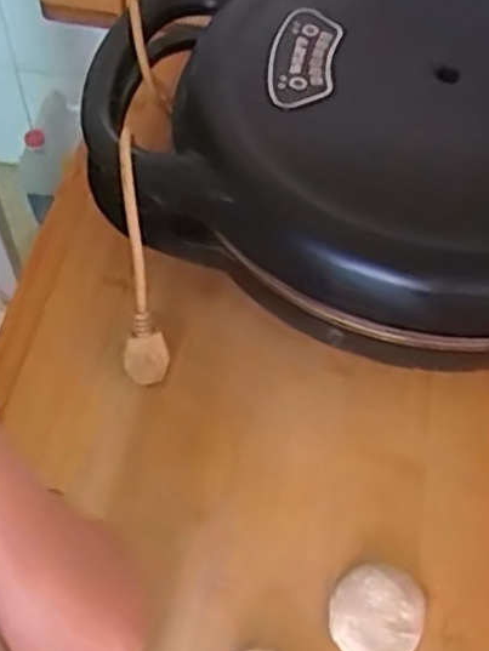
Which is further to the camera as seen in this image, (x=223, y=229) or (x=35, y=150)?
(x=35, y=150)

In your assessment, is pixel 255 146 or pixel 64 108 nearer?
pixel 255 146

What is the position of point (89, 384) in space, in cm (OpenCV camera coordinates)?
(-11.8, 4.5, 62.2)

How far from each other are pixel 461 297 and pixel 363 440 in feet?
0.44

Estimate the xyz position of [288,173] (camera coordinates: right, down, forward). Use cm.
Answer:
(2.9, -10.0, 53.5)

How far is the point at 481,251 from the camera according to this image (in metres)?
0.50

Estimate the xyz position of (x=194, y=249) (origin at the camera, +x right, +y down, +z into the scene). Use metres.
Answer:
(-0.035, -0.054, 0.575)

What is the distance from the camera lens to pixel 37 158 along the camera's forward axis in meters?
1.48

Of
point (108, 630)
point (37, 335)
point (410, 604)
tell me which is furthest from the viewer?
point (37, 335)

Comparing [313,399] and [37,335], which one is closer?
[313,399]

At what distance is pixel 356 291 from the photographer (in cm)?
51.7

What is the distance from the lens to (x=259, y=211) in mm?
522

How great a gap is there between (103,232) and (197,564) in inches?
10.93

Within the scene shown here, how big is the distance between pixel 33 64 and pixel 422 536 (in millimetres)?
1172

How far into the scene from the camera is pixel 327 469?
566 millimetres

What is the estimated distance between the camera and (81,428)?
0.60 metres

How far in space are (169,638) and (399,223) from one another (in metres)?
0.29

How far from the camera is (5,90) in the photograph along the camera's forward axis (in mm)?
1485

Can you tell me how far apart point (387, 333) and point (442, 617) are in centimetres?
17.9

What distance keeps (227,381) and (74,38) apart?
3.074 ft

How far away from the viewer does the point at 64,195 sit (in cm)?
67.8

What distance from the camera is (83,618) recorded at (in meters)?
0.43

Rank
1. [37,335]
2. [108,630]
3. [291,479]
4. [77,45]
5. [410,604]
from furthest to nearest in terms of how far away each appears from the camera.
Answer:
1. [77,45]
2. [37,335]
3. [291,479]
4. [410,604]
5. [108,630]
